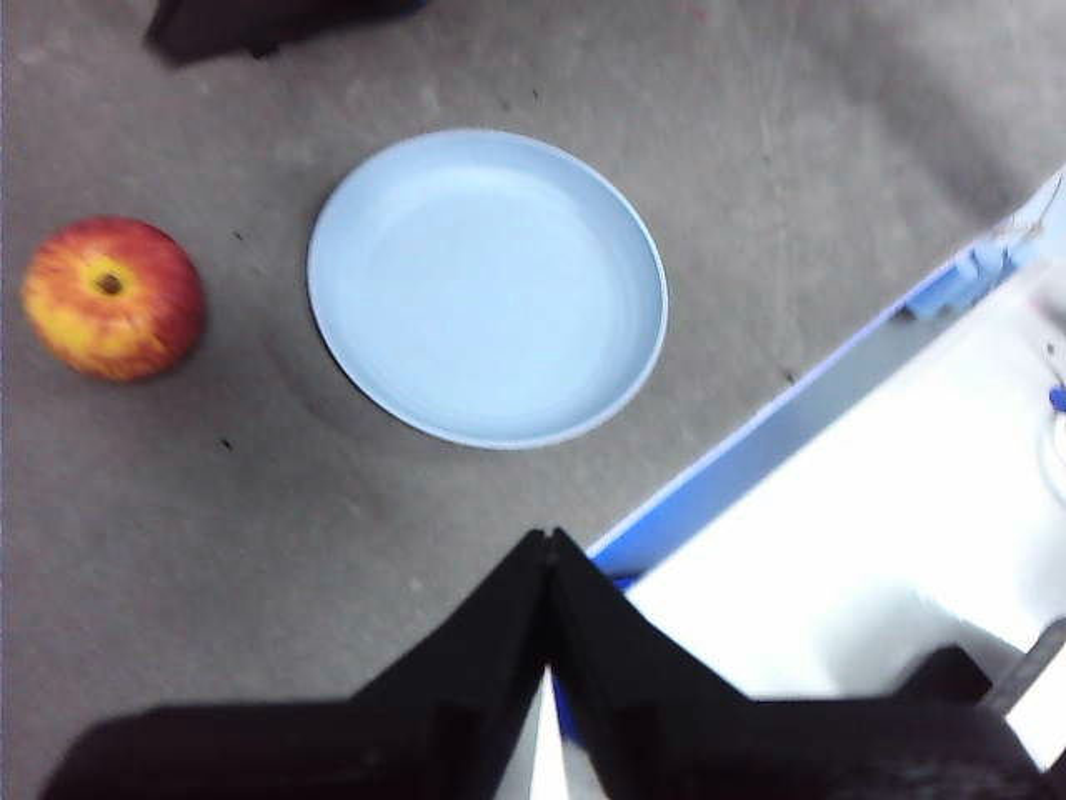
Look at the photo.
Drag the apple horizontally toward the nearest side edge of the frame. Which of its sides is at the front, left or right?
Answer:
left
Would the gripper need to open less wide for the apple than for the blue plate at <487, 282>?
Answer:
yes
If the apple were pushed sideways toward the image's middle, would it go left or right?
Answer:
right
At the same range, which of the apple or the blue plate at <487, 282> would return more points to a depth camera?
Answer:
the blue plate
